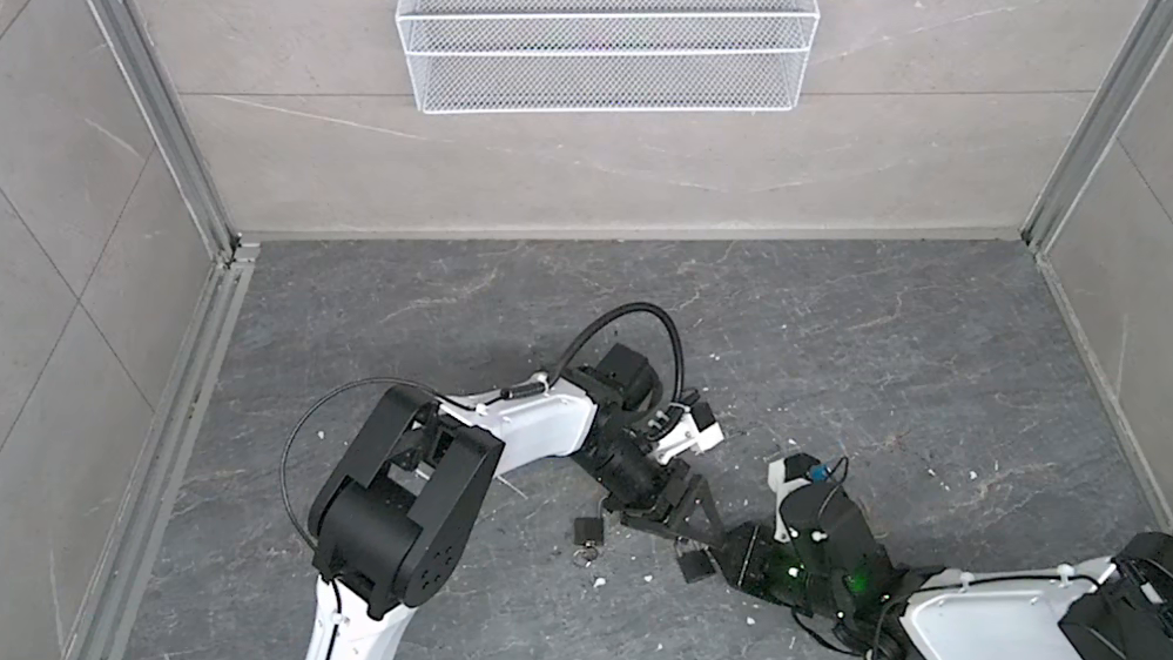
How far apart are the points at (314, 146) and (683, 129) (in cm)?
49.3
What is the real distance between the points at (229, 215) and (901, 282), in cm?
95.9
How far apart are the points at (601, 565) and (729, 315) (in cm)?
39.3
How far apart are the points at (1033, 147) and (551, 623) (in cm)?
88.7
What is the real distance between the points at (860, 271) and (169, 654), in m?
0.958
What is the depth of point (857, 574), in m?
0.719
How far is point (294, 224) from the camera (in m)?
1.252
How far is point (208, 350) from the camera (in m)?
1.140
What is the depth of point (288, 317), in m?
1.146
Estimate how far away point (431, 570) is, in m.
0.572
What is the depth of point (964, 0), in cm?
99.6
